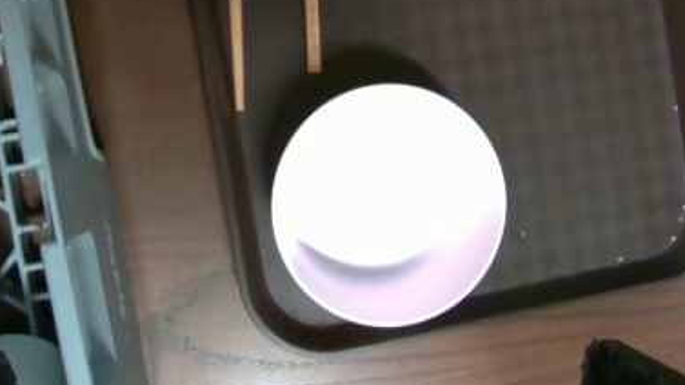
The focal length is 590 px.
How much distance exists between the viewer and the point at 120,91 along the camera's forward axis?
1.020 ft

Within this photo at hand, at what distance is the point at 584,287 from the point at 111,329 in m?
0.27

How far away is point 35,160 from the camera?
209 mm

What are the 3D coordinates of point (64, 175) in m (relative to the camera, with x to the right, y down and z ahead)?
(-0.113, -0.007, 0.229)

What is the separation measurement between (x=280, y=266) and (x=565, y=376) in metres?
0.19

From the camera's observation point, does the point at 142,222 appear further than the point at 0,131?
Yes

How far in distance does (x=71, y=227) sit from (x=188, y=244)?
100 mm

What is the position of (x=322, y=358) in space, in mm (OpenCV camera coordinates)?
(-12, 94, 338)

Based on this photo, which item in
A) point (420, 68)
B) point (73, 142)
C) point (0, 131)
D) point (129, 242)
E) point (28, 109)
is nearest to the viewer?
point (28, 109)

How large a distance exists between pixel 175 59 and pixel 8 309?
159mm

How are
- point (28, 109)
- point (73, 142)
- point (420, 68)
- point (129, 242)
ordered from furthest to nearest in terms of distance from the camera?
point (420, 68)
point (129, 242)
point (73, 142)
point (28, 109)

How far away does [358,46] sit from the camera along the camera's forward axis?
337 mm

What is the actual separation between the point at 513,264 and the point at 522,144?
7.2 cm

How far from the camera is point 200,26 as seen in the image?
12.43 inches

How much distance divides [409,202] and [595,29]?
0.16 m

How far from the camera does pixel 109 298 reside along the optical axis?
27.1 centimetres

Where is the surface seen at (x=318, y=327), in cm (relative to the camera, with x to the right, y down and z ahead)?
(-1.4, 7.7, 33.9)

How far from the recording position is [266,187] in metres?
0.33

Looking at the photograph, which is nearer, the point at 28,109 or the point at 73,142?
the point at 28,109

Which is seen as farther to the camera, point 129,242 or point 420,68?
point 420,68

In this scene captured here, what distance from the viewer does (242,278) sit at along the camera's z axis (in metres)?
0.33

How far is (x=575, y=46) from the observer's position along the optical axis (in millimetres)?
368

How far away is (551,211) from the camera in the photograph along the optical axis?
369 mm
